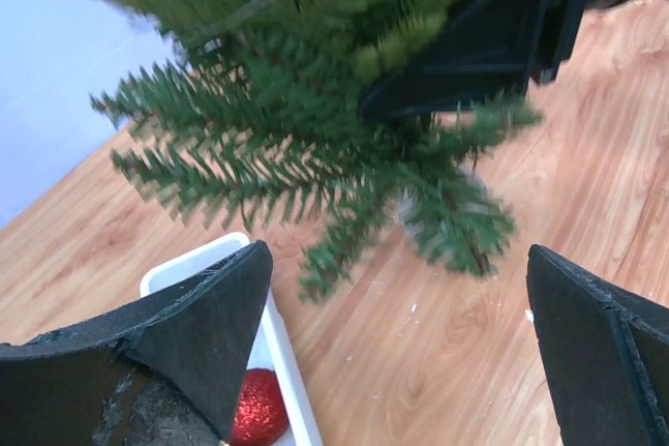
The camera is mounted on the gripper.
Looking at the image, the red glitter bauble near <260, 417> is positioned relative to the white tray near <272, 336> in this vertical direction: down.
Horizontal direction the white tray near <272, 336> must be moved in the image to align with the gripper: right.
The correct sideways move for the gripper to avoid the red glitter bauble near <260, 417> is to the right.
